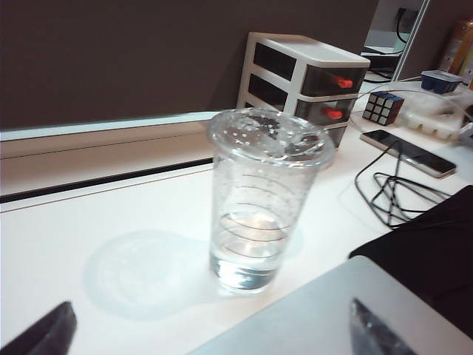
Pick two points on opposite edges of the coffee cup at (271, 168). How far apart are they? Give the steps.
Physical size ≈ 14.7 cm
Edge pixels: (270, 109), (273, 277)
Size in the image = √((273 - 270)² + (277 - 109)²) = 168 px
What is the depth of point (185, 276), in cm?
30.2
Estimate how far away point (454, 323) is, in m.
0.298
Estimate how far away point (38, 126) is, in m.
0.457
